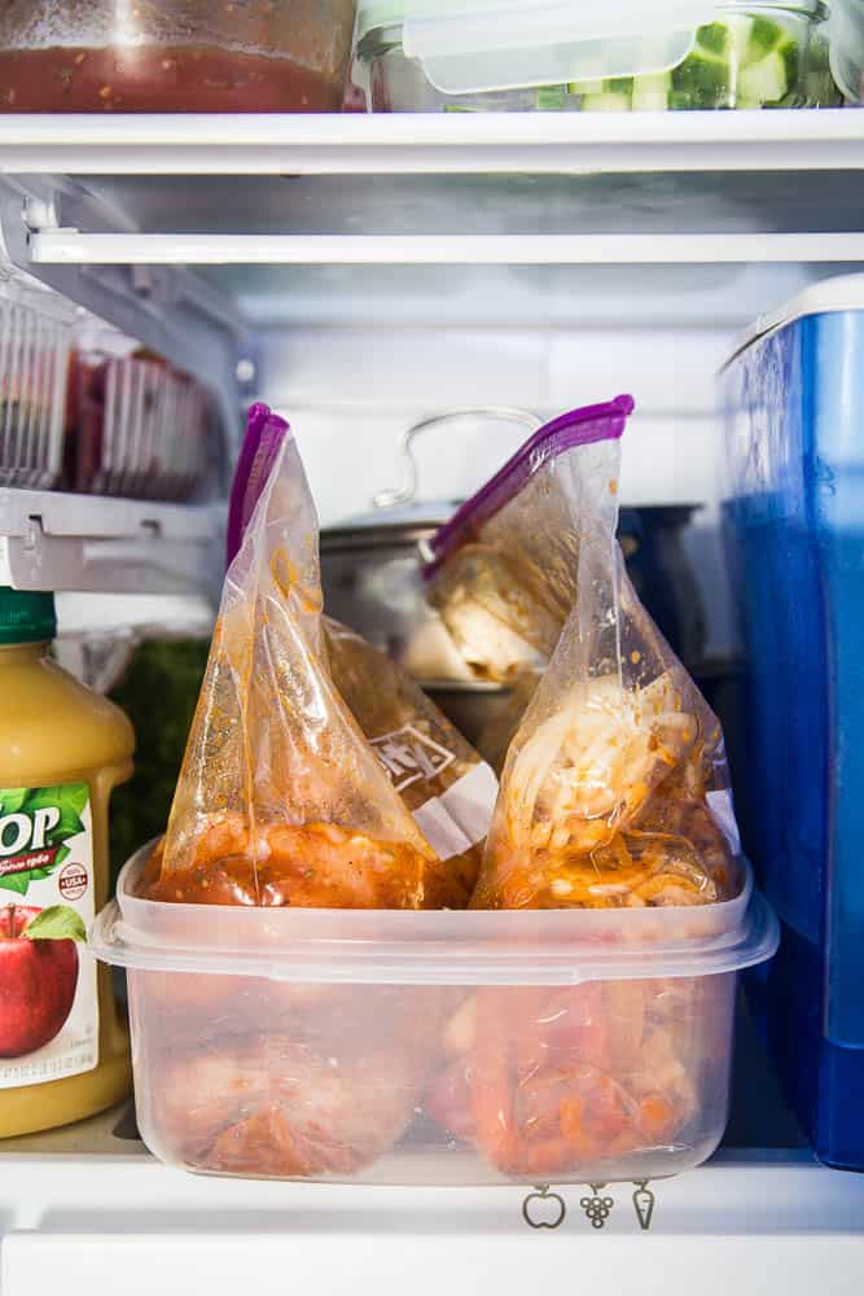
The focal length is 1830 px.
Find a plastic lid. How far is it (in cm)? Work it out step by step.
Pixel: (432, 941)
Edge pixels: (90, 941), (773, 941)
Span in the image = 773 - 90 = 683 px
Physical span: about 22.6 cm
Depth = focal length * physical span / span in the image = 1830 * 22.6 / 683 = 60.6 cm
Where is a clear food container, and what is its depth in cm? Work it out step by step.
Pixel: (433, 1038)
Edge pixels: (132, 1033), (728, 1038)
Span in the image = sqrt((728 - 132)^2 + (1038 - 1033)^2) = 596 px
Physical span: about 19.8 cm
Depth = focal length * physical span / span in the image = 1830 * 19.8 / 596 = 60.8 cm
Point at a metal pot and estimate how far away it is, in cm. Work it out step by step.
Pixel: (417, 629)
Edge pixels: (321, 579), (697, 582)
Span in the image = sqrt((697 - 321)^2 + (582 - 579)^2) = 376 px
Physical span: about 17.4 cm
Depth = focal length * physical span / span in the image = 1830 * 17.4 / 376 = 84.7 cm
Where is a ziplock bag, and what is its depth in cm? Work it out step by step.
Pixel: (284, 852)
Edge pixels: (263, 406), (294, 1173)
Span in the image = sqrt((294 - 263)^2 + (1173 - 406)^2) = 768 px
Physical span: about 26.2 cm
Depth = focal length * physical span / span in the image = 1830 * 26.2 / 768 = 62.4 cm
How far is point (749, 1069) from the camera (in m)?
0.726
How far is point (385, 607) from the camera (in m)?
0.851
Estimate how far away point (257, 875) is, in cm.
61.5
